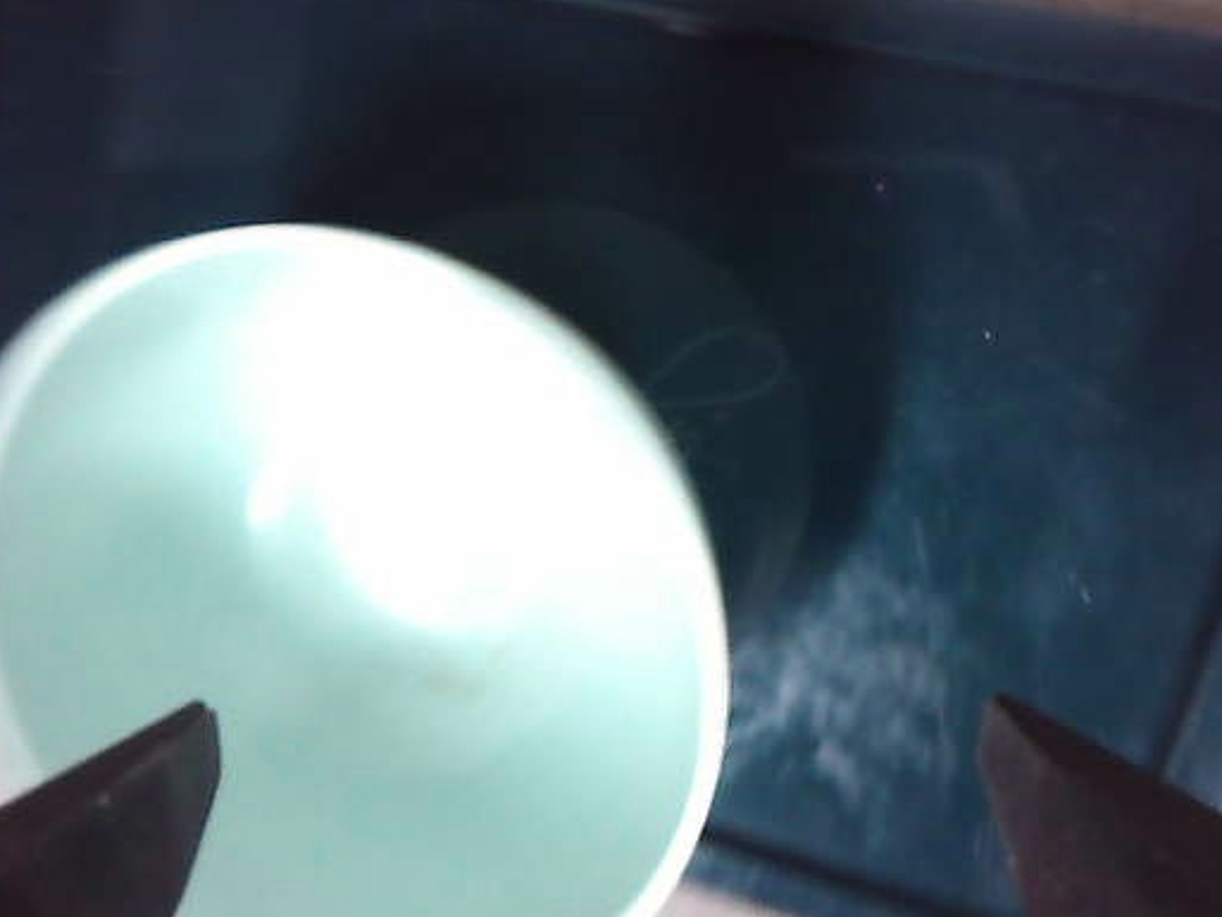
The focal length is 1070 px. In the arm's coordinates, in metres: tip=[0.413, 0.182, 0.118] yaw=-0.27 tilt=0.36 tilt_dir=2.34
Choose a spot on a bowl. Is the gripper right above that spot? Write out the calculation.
Bowl: at (332, 622)
Going straight down, the gripper lands at: (731, 565)
Gap right in the image ≈ -0.077 m
Gap up in the image ≈ -0.016 m
Image right, in the arm's axes = (cos(yaw), sin(yaw)) = (cos(-0.27), sin(-0.27)) = (0.964, -0.267)
Image up, in the arm's axes = (-sin(yaw), cos(yaw)) = (0.267, 0.964)
Move = gap right × image right + gap up × image up = -0.077 × (0.964, -0.267) + (-0.016) × (0.267, 0.964) = (-0.079, 0.005) m
Goal = tip + move = (0.413, 0.182) + (-0.079, 0.005) = (0.334, 0.187) m
Length of the move = √((-0.079)² + 0.005²) = 0.079 m
Lined up (within 0.02 m)? 0.079 ≥ 0.02, so no
